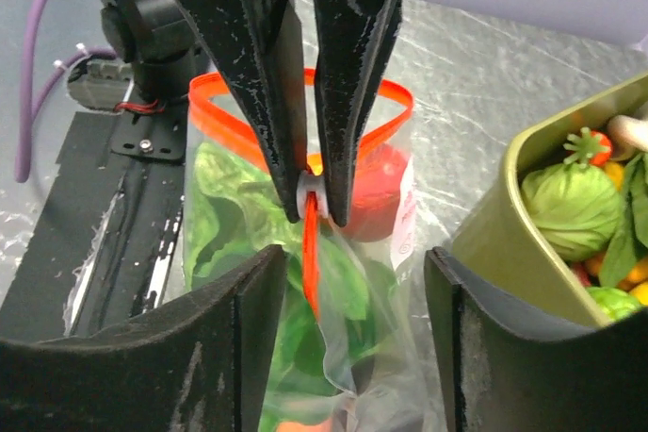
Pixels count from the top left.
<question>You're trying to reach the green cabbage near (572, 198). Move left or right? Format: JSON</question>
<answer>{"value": "right"}</answer>
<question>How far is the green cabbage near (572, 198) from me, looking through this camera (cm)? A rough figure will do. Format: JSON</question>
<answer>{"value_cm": 38}</answer>
